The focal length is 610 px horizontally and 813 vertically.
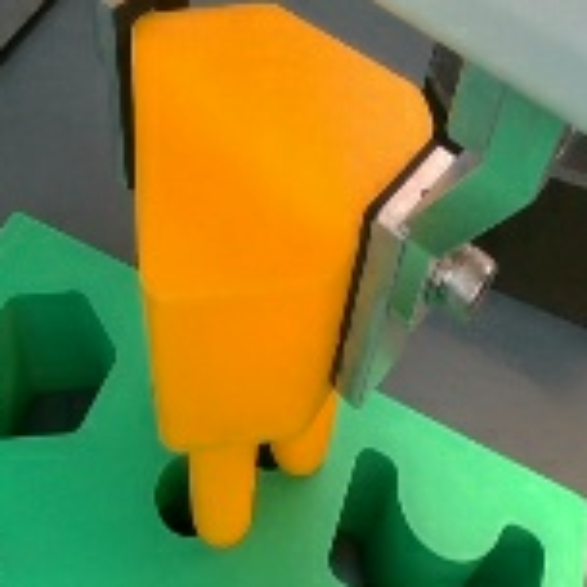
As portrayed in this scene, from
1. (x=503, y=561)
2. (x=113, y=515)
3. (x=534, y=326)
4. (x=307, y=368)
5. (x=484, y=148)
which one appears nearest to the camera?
(x=484, y=148)

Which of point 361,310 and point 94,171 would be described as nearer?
point 361,310

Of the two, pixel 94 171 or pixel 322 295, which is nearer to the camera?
pixel 322 295

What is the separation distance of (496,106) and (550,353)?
0.228 m

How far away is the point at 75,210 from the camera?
315mm

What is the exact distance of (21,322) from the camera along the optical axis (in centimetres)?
22.8

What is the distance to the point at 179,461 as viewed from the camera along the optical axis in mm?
199

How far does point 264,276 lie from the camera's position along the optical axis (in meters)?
0.109

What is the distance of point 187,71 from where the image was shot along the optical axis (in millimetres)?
131

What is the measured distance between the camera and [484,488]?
20.6 centimetres

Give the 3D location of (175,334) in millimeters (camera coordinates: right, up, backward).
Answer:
(-22, -6, -110)

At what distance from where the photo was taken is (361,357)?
5.02 inches

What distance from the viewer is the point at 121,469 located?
0.625 feet

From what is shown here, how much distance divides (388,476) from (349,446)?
0.016 meters

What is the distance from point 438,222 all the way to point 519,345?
0.214 metres

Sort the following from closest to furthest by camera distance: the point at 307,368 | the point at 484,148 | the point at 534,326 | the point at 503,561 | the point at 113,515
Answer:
the point at 484,148, the point at 307,368, the point at 113,515, the point at 503,561, the point at 534,326

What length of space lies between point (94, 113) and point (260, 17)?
24.1 cm

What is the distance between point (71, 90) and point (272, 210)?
0.963 ft

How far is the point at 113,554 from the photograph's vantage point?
6.92 inches

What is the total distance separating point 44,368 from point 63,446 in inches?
2.55

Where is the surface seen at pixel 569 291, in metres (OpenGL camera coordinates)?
(0.130, 0.000, -0.310)

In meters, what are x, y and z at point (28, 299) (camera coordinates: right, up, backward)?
(-0.102, -0.001, -0.223)

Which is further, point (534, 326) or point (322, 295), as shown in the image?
point (534, 326)
